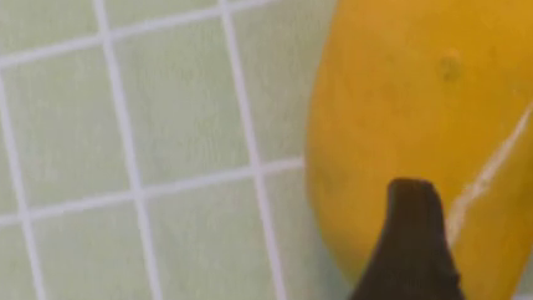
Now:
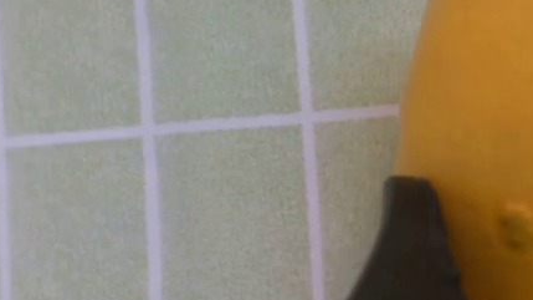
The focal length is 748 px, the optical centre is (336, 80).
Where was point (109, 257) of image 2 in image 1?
[91, 138]
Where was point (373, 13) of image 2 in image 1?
out of view
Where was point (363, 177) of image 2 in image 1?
[273, 50]
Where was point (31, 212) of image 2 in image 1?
[26, 111]
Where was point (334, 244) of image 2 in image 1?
[258, 105]
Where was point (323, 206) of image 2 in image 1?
[246, 76]
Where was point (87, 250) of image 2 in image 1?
[73, 136]
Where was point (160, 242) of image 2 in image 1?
[128, 121]
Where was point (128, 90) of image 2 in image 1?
[85, 5]
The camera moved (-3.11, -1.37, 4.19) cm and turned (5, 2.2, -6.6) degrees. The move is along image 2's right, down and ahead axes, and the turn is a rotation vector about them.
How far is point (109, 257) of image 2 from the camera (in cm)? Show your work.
In image 1: (91, 138)
Lens distortion: small
Corrected for the turn = (91, 138) rotated by (-5, -2.2, 6.6) degrees = (47, 174)
Disparity in y = 174 − 257 = -83 px
Pixels from centre = 174 − 80 = 94 px
Depth = (focal length × move down − pixels from centre × move ahead) ÷ disparity = (748 × (-1.37) − 94 × 4.19) ÷ (-83) = (-1024.76 − 393.86) ÷ (-83) = -1418.62 ÷ (-83) = 17.1 cm
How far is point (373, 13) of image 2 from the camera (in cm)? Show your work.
In image 1: out of view, so can't triangulate
Depth by eye ≈ 16.4 cm
